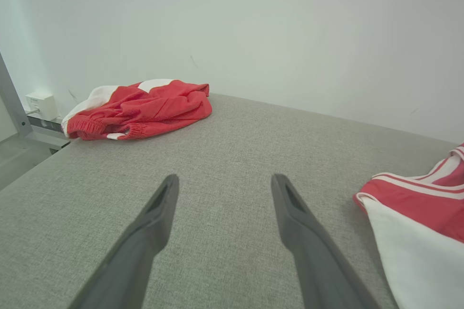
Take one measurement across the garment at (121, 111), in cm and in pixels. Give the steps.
Physical size ≈ 20.5 cm
Endpoints: (63, 119), (208, 101)
Size in the image = √((208 − 63)² + (119 − 101)²) = 146 px
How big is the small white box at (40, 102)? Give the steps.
Physical size ≈ 10.2 cm
Endpoints: (37, 91), (47, 120)
Size in the image = √((47 − 37)² + (120 − 91)²) = 31 px
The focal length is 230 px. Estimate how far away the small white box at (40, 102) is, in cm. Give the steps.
Distance from the camera = focal length × physical size / size in the image = 230 × 10.2 / 31 = 75.7 cm
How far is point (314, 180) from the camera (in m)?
0.256
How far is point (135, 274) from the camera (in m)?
0.068
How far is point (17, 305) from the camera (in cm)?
15.6
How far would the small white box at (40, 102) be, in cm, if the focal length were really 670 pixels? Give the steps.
Distance from the camera = focal length × physical size / size in the image = 670 × 10.2 / 31 = 220.5 cm
